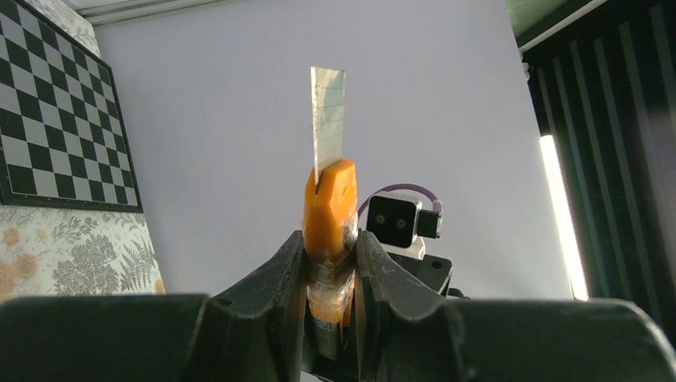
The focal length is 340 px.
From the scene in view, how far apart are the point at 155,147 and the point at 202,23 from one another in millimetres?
301

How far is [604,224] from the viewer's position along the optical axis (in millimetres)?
2158

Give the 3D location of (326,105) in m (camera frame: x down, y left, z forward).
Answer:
(-0.027, 0.004, 0.103)

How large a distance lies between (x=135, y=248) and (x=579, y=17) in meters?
2.37

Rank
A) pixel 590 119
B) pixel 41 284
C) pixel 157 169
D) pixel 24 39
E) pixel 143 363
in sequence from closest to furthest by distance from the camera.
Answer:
pixel 143 363 → pixel 41 284 → pixel 24 39 → pixel 157 169 → pixel 590 119

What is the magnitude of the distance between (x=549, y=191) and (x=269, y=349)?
3.088ft

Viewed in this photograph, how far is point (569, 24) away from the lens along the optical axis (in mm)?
1960

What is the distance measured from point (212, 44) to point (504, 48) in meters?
0.69

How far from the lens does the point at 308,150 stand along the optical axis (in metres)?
0.80

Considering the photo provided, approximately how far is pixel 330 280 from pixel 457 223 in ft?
2.46

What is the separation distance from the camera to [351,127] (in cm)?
80.2

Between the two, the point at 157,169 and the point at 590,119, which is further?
the point at 590,119

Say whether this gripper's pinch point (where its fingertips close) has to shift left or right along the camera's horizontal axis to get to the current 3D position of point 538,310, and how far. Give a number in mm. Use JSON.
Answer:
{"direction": "right", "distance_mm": 22}

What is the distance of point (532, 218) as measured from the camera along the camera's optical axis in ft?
2.75

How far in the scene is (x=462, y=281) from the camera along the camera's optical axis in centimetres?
82.5

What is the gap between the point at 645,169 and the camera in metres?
1.82

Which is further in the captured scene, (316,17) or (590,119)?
(590,119)

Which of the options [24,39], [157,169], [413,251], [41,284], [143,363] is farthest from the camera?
[157,169]

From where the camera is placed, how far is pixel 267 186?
78.8 centimetres

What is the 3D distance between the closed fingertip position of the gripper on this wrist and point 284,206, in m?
0.66

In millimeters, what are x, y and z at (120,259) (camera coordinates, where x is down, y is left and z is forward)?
(115, 391, 607)

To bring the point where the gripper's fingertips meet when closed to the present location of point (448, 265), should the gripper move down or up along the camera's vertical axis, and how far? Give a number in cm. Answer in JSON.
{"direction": "down", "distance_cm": 3.1}

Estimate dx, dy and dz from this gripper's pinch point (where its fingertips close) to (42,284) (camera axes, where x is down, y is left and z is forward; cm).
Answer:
(9.5, 37.2, 27.8)

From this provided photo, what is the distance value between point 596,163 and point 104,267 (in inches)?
95.81

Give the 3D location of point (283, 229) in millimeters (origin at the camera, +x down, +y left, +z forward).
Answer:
(81, 130, 793)

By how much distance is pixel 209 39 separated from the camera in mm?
772

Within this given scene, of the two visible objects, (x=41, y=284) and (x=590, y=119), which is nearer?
(x=41, y=284)
